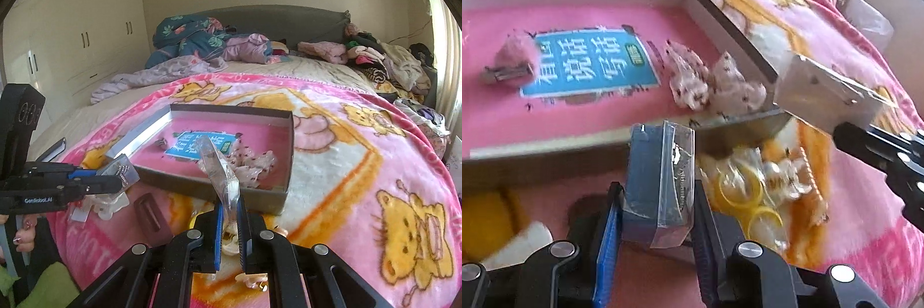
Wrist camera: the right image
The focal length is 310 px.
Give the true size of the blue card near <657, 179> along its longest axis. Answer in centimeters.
4.7 centimetres
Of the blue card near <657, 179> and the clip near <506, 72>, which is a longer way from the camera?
The clip
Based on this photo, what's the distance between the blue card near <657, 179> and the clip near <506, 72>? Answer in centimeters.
16.5 centimetres
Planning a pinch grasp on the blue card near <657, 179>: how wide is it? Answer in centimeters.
2.3 centimetres
